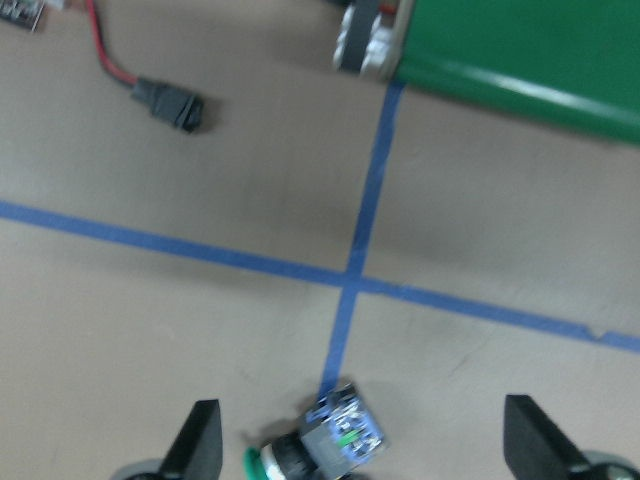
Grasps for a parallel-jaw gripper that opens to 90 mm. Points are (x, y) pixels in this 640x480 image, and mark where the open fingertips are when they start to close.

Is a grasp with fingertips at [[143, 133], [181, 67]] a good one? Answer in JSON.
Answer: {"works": true}

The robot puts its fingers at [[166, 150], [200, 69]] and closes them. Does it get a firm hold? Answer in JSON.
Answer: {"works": true}

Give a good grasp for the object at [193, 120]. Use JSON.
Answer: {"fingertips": [[155, 138], [180, 68]]}

